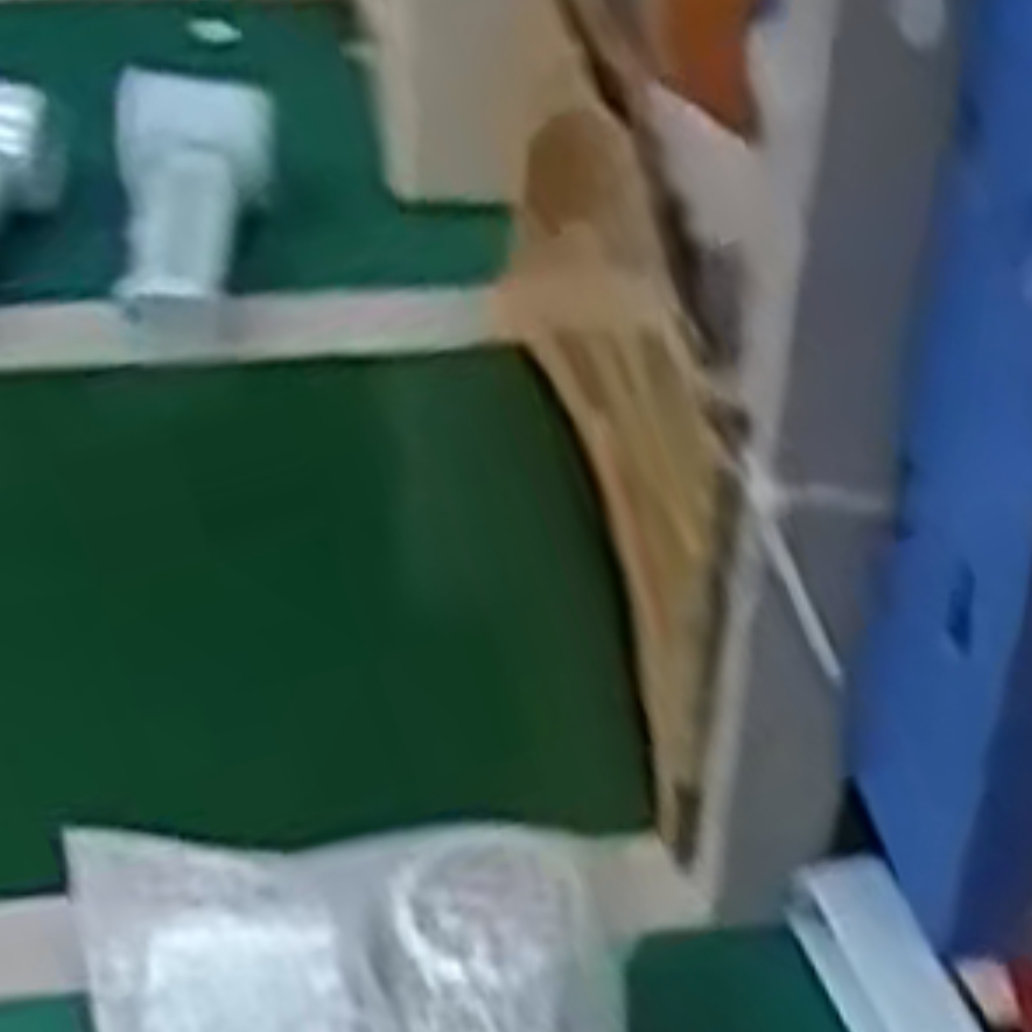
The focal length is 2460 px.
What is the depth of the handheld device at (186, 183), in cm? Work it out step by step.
Edge pixels: (198, 75), (184, 330)
Actual size ≈ 10.9 cm
Size in pixels = sqrt((198 - 184)^2 + (330 - 75)^2) = 255 px
Depth = focal length * actual size / size in pixels = 2460 * 10.9 / 255 = 105.2 cm
